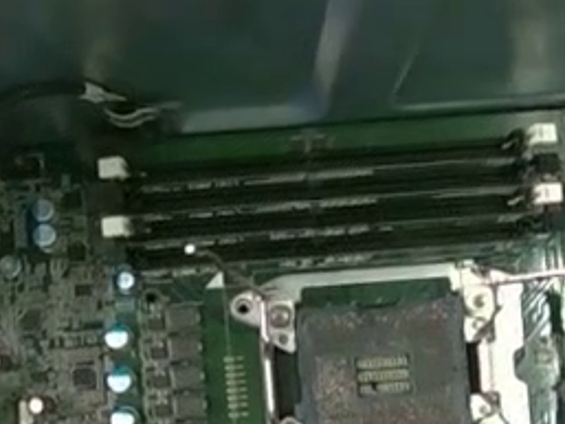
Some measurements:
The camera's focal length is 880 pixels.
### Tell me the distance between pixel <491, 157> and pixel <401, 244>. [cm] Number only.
4.5

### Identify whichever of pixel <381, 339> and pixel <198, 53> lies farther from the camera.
pixel <381, 339>

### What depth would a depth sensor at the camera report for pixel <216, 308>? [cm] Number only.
30.7

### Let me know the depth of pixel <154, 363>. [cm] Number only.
30.2

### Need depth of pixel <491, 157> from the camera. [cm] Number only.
31.8

